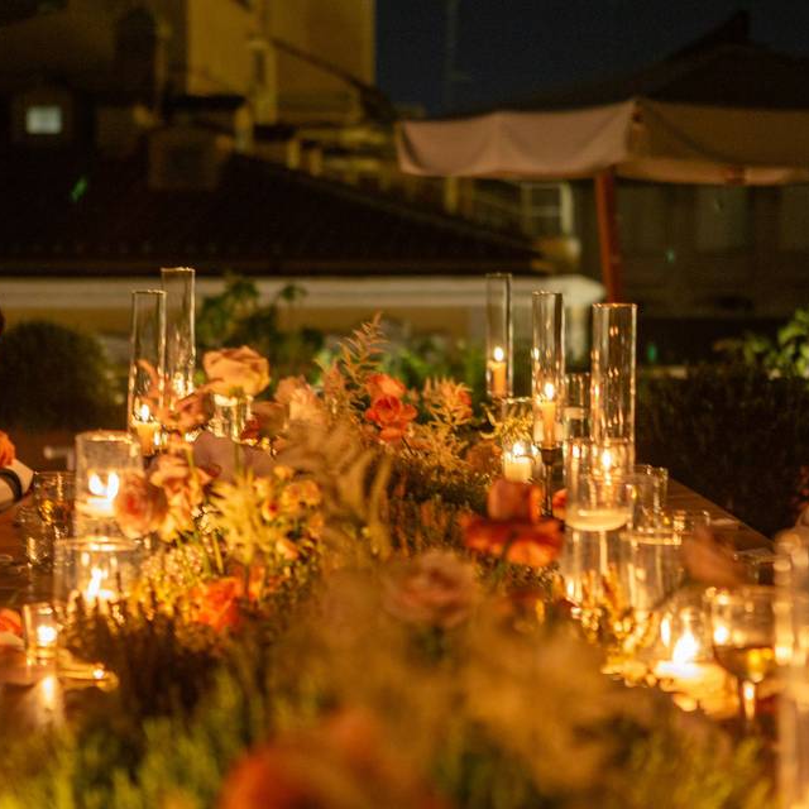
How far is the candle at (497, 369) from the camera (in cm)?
466.4
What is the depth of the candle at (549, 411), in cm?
414.5
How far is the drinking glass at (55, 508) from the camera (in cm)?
331.8
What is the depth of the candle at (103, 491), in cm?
267.8
